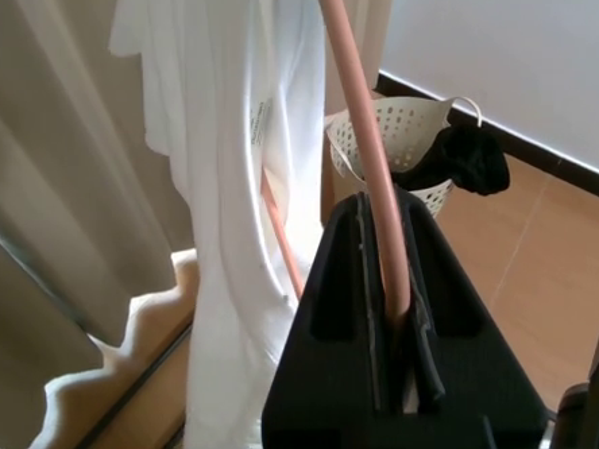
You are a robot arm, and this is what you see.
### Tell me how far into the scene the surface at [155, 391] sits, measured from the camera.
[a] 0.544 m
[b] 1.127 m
b

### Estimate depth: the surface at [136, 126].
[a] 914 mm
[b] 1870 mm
a

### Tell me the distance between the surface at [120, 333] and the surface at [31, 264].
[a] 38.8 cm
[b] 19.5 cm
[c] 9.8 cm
a

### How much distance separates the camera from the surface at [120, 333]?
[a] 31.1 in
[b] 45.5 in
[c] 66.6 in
b

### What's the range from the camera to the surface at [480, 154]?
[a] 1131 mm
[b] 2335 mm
a

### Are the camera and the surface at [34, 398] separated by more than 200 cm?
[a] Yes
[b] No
b

